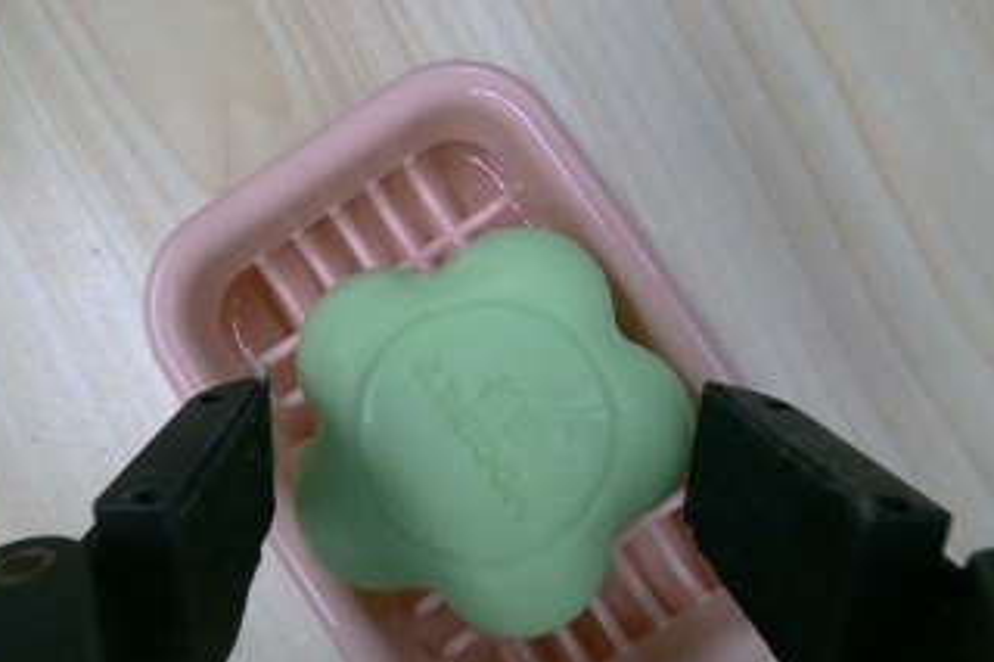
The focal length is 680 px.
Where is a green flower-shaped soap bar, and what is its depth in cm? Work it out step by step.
Location: (501, 442)
Opposite edges: (490, 629), (499, 231)
Apparent size = √((499 − 490)² + (629 − 231)²) = 398 px
True size ≈ 6.1 cm
Depth = focal length × true size ÷ apparent size = 680 × 6.1 ÷ 398 = 10.4 cm
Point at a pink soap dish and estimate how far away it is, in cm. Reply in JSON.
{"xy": [451, 163], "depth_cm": 13.5}
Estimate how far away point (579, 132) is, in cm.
15.2
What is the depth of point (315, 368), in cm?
10.4
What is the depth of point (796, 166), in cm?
14.9
